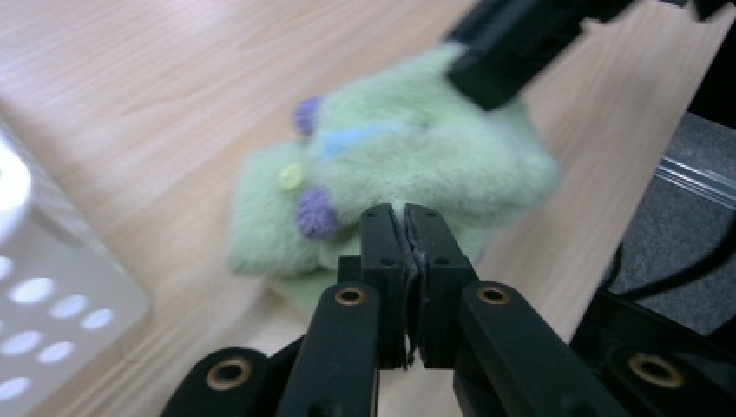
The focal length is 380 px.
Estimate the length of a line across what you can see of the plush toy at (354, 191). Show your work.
Real size ≈ 10.6 cm
Endpoints: (229, 242), (528, 121)
Size in the image = √((528 - 229)² + (242 - 121)²) = 323 px
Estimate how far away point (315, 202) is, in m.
0.099
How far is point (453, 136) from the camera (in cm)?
12.0
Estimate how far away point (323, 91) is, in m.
0.233
